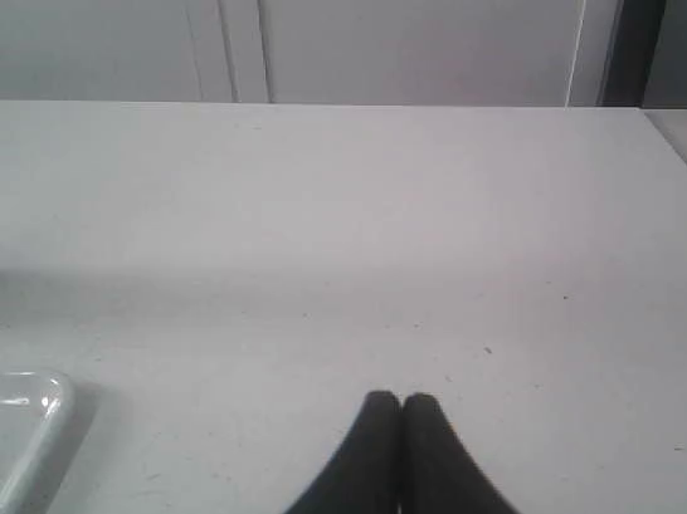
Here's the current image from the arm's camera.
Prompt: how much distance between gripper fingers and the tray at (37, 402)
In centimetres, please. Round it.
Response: 28 cm.

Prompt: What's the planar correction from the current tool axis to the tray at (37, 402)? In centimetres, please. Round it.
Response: 19 cm to the left / 11 cm down.

